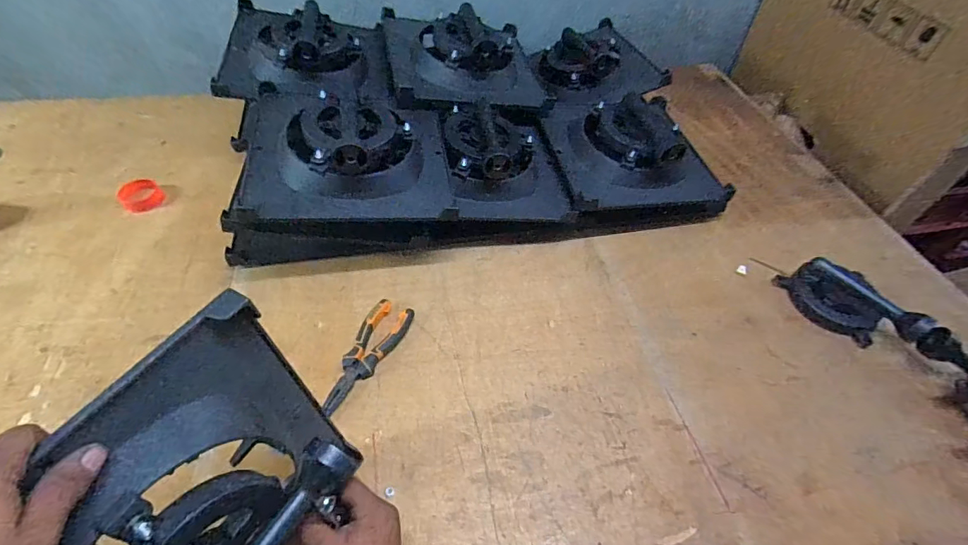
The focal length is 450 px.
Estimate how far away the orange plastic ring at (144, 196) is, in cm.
83.1
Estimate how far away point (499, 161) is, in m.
0.739
